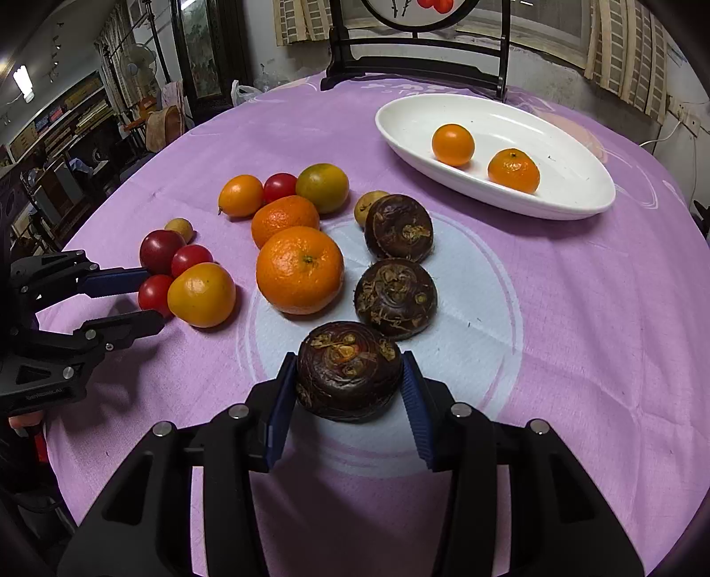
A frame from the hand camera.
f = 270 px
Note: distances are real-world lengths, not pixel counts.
range point <219, 116> to point <534, 120>: 20.2 in
range point <136, 314> to point <147, 337>: 1.5 in
range point <400, 284> to point <362, 291>: 0.7 in
point <147, 337> or point <534, 120> farther away: point <534, 120>
point <219, 116> distance from viewpoint: 15.2 in
nearer item, point <362, 291> vs point <487, 457>: point <487, 457>
distance from camera to point <136, 314>: 4.7 in
point <400, 284> camera depth: 5.1 in
